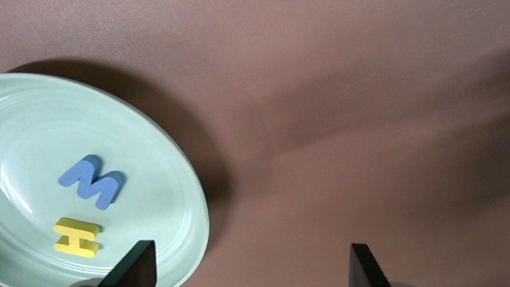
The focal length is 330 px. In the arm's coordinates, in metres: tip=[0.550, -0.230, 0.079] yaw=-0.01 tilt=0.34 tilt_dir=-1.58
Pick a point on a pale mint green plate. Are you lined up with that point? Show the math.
Pale mint green plate: at (57, 120)
Where the gripper would land: (259, 171)
Error right in the picture ≈ -0.135 m
Error up in the picture ≈ 0.046 m
Picture right, in the arm's axes = (cos(yaw), sin(yaw)) = (cos(-0.01), sin(-0.01)) = (1.000, -0.010)
Picture up, in the arm's axes = (-sin(yaw), cos(yaw)) = (0.010, 1.000)
Move = error right * picture right + error up * picture up = -0.135 * (1.000, -0.010) + 0.046 * (0.010, 1.000) = (-0.135, 0.047) m
Goal = tip + move = (0.550, -0.230) + (-0.135, 0.047) = (0.415, -0.183) m
Length of the move = sqrt((-0.135)^2 + 0.047^2) = 0.143 m
Lined up (within 0.02 m)? 0.143 >= 0.02, so no
